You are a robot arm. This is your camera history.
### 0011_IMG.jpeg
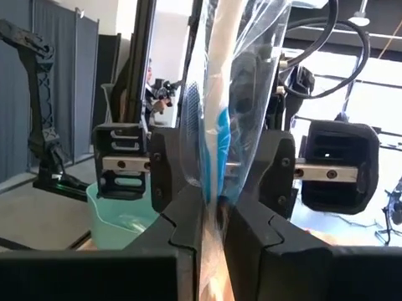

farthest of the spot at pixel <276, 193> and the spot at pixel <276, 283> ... the spot at pixel <276, 193>
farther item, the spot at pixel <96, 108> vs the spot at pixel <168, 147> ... the spot at pixel <96, 108>
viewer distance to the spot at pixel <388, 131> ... 378.5 cm
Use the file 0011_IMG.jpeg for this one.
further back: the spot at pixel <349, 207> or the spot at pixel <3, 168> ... the spot at pixel <3, 168>
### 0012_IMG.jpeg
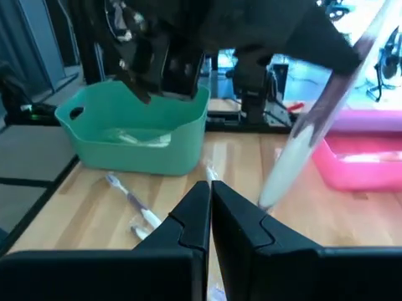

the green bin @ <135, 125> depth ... 63.9 cm
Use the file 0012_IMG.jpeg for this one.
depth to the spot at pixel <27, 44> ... 281.3 cm
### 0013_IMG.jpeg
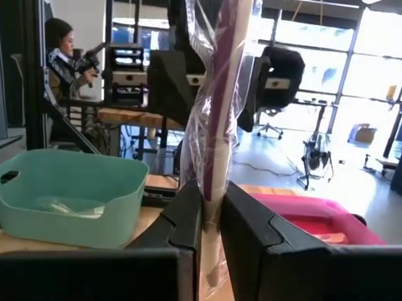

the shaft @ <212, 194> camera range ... 9.4 cm
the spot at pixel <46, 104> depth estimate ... 56.7 cm
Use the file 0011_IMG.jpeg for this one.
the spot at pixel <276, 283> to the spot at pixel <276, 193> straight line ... 11.8 cm
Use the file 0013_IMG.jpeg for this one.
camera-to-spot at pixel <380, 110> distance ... 403.7 cm
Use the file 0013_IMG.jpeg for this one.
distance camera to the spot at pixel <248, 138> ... 460.7 cm
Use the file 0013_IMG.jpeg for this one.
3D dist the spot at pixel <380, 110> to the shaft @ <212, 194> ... 475.8 cm
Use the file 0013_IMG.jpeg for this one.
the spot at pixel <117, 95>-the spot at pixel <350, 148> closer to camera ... the spot at pixel <117, 95>
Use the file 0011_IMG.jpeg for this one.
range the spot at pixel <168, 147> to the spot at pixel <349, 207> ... 12.6 cm
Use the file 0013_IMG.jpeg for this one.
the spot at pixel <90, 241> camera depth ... 47.7 cm
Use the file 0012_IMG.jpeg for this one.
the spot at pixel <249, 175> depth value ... 51.2 cm
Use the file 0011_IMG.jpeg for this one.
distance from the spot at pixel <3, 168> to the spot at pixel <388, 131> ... 459.7 cm
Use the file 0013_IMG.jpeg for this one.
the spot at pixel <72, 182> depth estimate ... 60.9 cm
